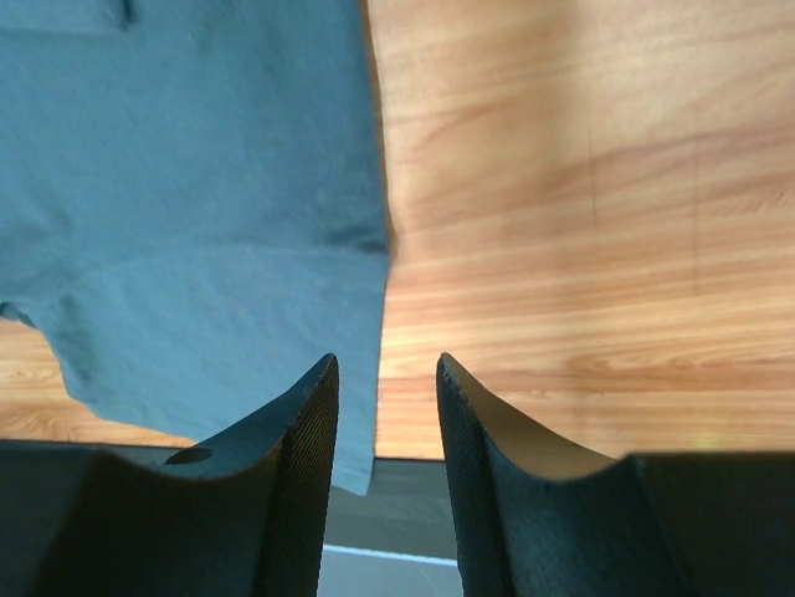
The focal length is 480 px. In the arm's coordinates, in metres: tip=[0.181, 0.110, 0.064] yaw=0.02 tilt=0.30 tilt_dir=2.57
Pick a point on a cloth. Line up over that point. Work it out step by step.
Cloth: pixel (194, 223)
Spot straight below the gripper: (421, 267)
Gap right in the picture ≈ -0.095 m
Gap up in the picture ≈ 0.008 m
Picture right, in the arm's axes = (cos(yaw), sin(yaw)) = (cos(0.02), sin(0.02)) = (1.000, 0.020)
Picture up, in the arm's axes = (-sin(yaw), cos(yaw)) = (-0.020, 1.000)
Move = gap right · picture right + gap up · picture up = -0.095 · (1.000, 0.020) + 0.008 · (-0.020, 1.000) = (-0.095, 0.006) m
Target = tip + move = (0.181, 0.110) + (-0.095, 0.006) = (0.086, 0.116) m
Length of the move = √((-0.095)² + 0.006²) = 0.095 m
Lined up to begin with (within 0.02 m)? 0.095 ≥ 0.02, so no
